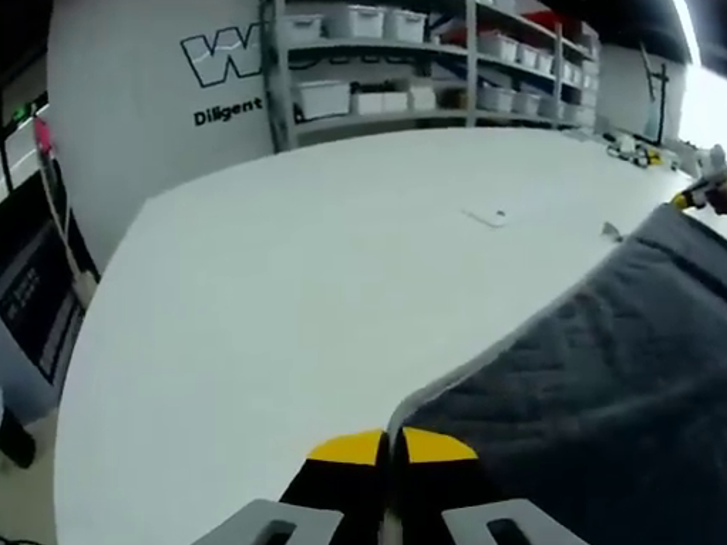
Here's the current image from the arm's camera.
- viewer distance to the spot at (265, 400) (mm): 148
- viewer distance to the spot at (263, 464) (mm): 116
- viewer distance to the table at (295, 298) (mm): 220
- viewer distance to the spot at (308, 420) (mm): 136
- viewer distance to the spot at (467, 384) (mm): 132
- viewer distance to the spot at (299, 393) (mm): 151
